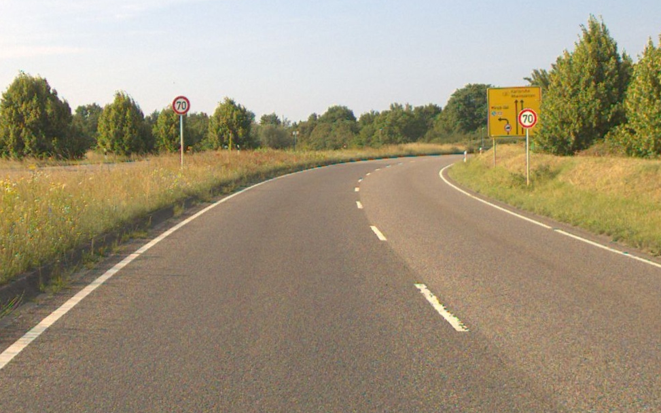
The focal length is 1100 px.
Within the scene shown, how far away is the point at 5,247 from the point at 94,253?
2.10 metres

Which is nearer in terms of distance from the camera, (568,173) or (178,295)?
(178,295)

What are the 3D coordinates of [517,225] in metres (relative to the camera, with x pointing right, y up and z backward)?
(3.77, -0.35, -22.58)

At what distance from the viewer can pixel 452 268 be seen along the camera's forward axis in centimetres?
1435

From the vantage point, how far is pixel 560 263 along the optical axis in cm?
1512

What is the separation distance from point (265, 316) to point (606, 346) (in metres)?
2.97

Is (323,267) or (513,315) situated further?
(323,267)

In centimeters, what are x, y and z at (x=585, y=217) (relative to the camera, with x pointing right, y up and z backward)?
(512, -20, -2263)

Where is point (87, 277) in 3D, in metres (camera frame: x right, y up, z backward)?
(-2.80, -0.78, -12.57)

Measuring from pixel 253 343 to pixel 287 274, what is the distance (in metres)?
4.66

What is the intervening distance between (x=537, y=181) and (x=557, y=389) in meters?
27.8

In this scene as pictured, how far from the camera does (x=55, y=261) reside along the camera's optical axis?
12811mm

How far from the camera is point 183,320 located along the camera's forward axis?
32.1 ft

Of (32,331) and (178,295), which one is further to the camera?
(178,295)

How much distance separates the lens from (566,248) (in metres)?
17.5

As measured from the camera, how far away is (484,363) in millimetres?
8092

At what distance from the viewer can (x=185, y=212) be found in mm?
23698

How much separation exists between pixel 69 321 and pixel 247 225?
1139cm

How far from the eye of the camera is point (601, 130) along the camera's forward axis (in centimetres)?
4850

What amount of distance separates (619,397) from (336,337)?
2.61 meters

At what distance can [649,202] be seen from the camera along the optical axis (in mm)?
23031

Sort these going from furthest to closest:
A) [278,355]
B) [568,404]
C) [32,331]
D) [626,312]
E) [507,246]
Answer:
[507,246] → [626,312] → [32,331] → [278,355] → [568,404]

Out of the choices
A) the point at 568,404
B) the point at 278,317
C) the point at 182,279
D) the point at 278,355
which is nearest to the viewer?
the point at 568,404
